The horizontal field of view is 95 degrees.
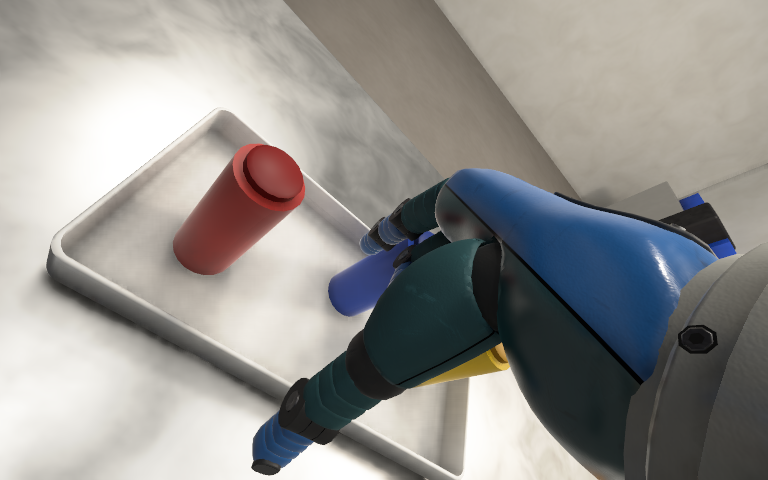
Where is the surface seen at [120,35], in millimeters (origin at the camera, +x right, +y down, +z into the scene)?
(-179, -139, 241)

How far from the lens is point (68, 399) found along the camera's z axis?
0.503 ft

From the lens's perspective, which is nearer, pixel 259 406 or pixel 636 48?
pixel 259 406

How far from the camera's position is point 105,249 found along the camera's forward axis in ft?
0.598

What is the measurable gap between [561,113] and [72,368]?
5107mm

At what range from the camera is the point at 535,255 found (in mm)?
72

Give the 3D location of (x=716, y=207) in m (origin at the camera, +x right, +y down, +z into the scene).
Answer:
(3.974, -0.388, 4.234)

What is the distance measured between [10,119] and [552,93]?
4.964 meters

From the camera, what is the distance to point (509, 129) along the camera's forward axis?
12.923ft

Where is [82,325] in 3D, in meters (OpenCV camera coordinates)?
(-0.142, 0.040, 0.166)

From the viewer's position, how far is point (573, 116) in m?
4.381

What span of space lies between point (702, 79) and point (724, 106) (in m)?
0.432

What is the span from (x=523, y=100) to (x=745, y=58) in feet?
6.887

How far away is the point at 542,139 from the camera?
4.665 meters

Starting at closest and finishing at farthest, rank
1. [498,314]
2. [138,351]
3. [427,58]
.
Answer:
[498,314] < [138,351] < [427,58]

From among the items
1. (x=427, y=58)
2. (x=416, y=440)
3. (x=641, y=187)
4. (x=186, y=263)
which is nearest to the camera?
(x=186, y=263)

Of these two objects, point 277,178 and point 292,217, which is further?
point 292,217

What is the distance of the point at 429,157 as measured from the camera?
2.299 metres

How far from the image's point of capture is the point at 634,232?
6.4cm

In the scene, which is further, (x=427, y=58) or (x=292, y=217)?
(x=427, y=58)

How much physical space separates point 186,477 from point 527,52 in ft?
15.860

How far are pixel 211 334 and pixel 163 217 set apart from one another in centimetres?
7.5

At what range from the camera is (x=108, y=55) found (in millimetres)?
229
